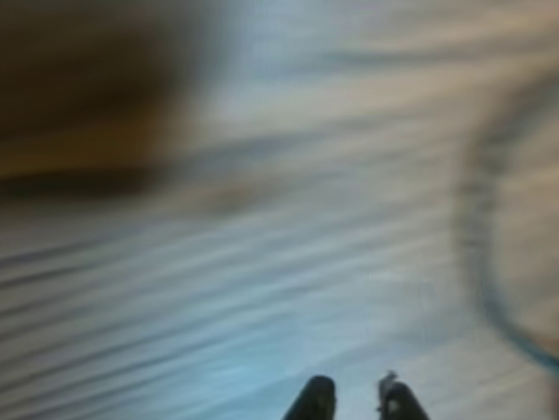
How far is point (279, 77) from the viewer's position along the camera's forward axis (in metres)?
0.114

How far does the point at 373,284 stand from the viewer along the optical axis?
0.137 meters

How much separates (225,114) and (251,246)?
29 millimetres

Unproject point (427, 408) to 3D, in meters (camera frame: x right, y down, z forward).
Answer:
(0.042, 0.056, 0.156)

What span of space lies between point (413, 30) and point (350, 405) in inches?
3.75

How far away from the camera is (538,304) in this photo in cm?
15.3

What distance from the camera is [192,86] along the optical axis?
11.1 cm

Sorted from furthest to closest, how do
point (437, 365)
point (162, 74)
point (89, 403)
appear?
point (437, 365)
point (89, 403)
point (162, 74)

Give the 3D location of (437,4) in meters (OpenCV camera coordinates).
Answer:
(0.034, -0.044, 0.116)

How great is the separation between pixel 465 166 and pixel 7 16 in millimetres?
97

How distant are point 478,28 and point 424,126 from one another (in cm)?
2.5

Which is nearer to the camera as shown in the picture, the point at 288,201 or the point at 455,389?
the point at 288,201

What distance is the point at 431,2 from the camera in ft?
0.380

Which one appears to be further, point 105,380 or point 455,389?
point 455,389

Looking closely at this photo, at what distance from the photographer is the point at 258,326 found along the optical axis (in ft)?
0.436

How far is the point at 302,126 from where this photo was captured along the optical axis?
11.9 cm

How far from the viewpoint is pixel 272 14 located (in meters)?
0.110

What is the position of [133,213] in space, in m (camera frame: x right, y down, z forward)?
(-0.028, 0.001, 0.117)

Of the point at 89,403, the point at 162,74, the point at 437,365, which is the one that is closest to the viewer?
the point at 162,74

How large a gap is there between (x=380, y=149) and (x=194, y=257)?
47mm

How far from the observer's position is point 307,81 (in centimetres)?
11.6

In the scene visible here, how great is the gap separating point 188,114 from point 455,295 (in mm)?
82

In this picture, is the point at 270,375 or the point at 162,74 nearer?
the point at 162,74
